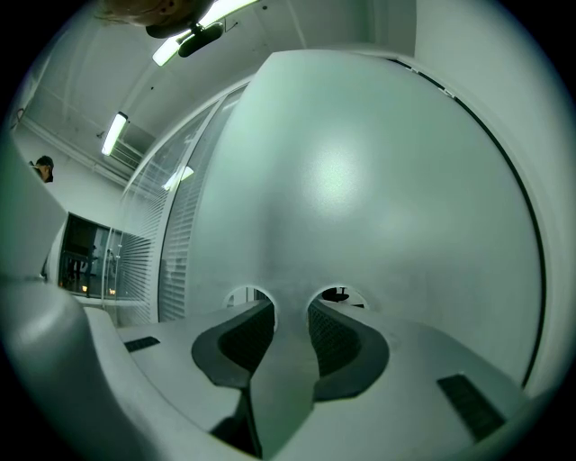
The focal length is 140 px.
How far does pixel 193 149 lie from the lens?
0.550 metres

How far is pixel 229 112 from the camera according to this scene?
22.84 inches
